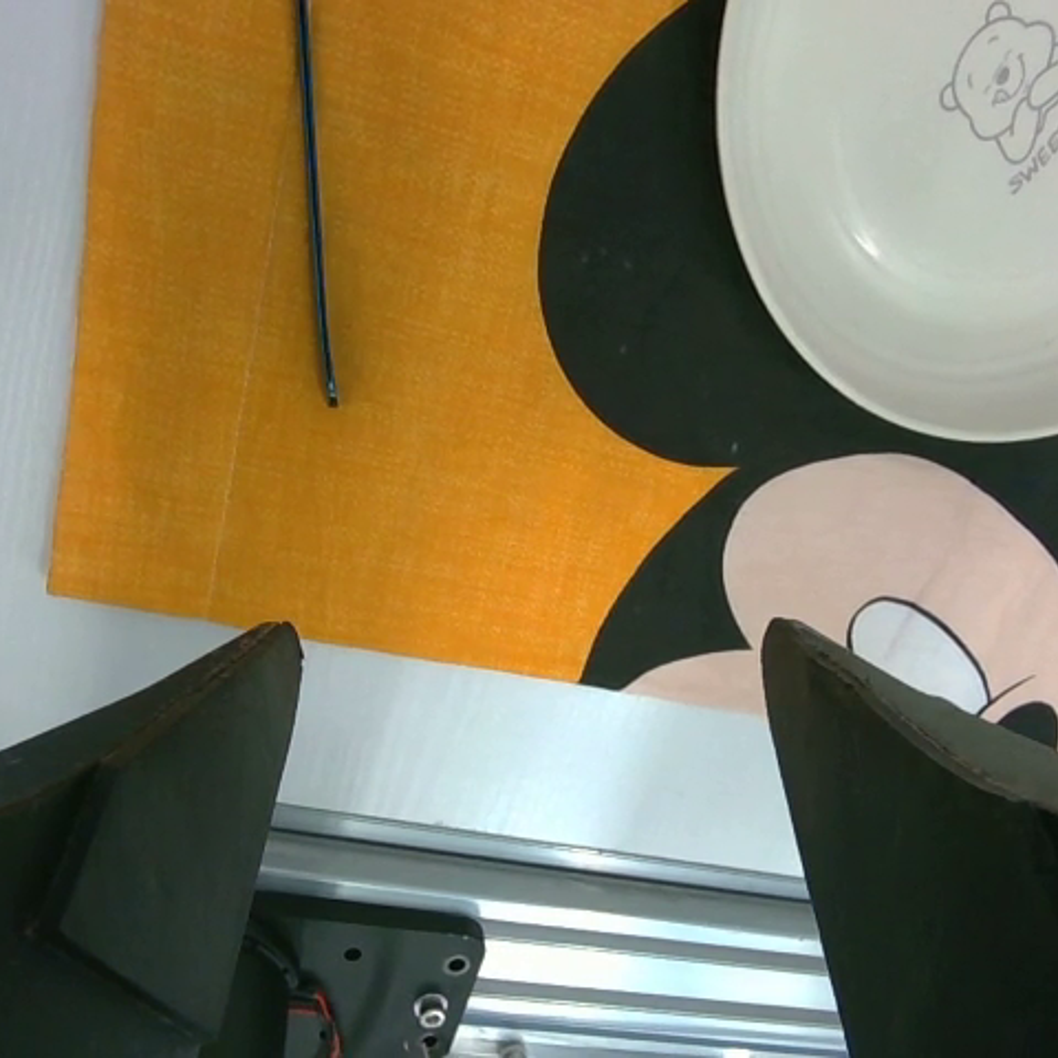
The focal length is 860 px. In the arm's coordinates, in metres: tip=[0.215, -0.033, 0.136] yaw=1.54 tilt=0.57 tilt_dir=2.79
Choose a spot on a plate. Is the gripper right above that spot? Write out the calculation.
Plate: at (968, 186)
Spot straight below the gripper: (455, 466)
Gap right in the image ≈ 0.155 m
Gap up in the image ≈ 0.079 m
Image right, in the arm's axes = (cos(yaw), sin(yaw)) = (cos(1.54), sin(1.54)) = (0.031, 1.000)
Image up, in the arm's axes = (-sin(yaw), cos(yaw)) = (-1.000, 0.031)
Move = gap right × image right + gap up × image up = 0.155 × (0.031, 1.000) + 0.079 × (-1.000, 0.031) = (-0.074, 0.157) m
Target = tip + move = (0.215, -0.033) + (-0.074, 0.157) = (0.141, 0.124) m
Distance to move = √((-0.074)² + 0.157²) = 0.174 m
Lined up (within 0.02 m)? 0.174 ≥ 0.02, so no
